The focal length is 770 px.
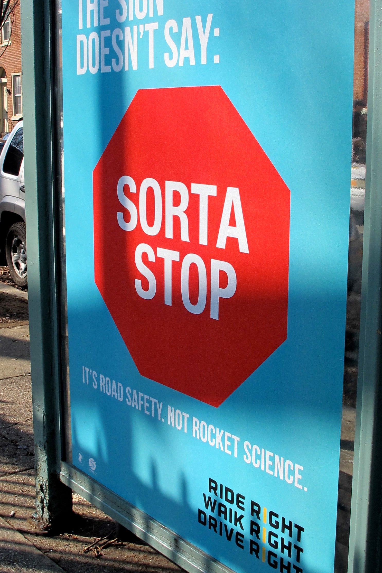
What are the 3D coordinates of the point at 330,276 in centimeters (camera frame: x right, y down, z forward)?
(40, -3, 223)

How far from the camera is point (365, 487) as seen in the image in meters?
2.17

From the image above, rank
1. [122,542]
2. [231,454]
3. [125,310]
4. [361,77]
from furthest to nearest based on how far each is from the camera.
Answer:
[122,542], [125,310], [231,454], [361,77]

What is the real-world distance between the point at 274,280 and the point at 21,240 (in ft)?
22.8

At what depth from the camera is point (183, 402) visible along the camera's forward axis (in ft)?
9.40

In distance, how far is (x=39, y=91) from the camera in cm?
341

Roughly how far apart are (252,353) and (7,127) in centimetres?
3714

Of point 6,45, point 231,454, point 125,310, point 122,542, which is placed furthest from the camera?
point 6,45

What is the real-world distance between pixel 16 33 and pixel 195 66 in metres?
27.9

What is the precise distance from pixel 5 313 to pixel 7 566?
4.73 metres

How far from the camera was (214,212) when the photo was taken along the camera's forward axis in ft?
8.56

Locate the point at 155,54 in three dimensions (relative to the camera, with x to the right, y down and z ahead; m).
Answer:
(-0.13, -0.85, 2.77)

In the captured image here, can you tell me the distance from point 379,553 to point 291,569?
1.23 ft

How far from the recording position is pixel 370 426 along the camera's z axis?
2.12m

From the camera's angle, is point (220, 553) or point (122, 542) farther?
point (122, 542)

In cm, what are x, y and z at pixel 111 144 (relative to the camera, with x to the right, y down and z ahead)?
(-32, -58, 308)

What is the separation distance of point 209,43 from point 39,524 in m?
2.50

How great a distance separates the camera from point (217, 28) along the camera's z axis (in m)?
2.49

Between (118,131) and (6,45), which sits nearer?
(118,131)

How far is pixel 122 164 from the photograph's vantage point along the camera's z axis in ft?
9.95

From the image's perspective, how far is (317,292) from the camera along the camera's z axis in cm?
227

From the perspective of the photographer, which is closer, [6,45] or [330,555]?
[330,555]

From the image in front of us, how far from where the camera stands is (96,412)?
3.38m
